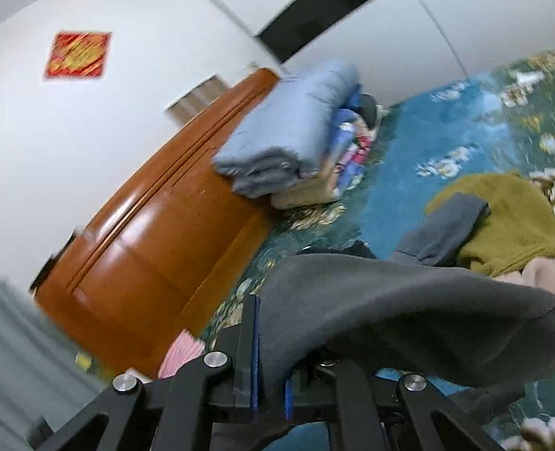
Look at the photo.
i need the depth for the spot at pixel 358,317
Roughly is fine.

Approx. 76 mm.

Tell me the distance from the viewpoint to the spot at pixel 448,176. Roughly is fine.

Approx. 768 mm.

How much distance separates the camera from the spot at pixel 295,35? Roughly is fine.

Approx. 1574 mm.

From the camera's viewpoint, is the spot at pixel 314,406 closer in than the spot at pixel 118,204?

Yes.

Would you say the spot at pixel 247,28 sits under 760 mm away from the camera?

No.

